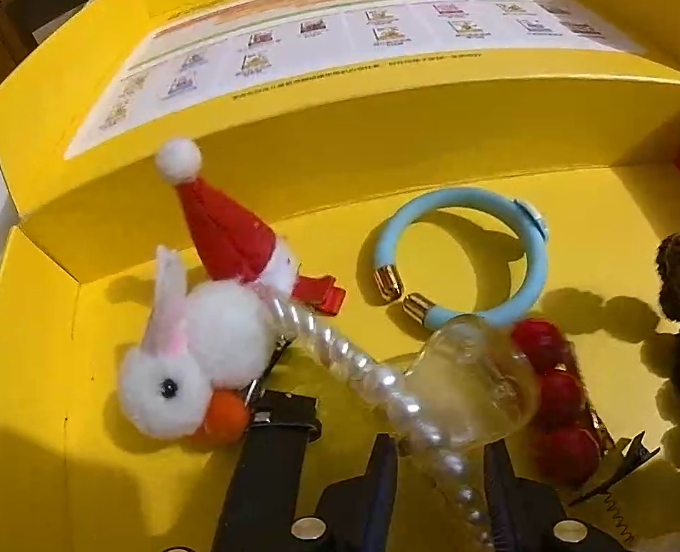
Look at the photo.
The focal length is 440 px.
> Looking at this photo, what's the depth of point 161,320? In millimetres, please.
120 mm.
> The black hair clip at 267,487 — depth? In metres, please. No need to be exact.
0.11 m.
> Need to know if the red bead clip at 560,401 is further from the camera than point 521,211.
No.
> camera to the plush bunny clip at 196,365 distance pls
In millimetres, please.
124 mm.
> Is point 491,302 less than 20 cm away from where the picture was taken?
Yes.
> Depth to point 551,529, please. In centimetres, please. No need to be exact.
6 cm.
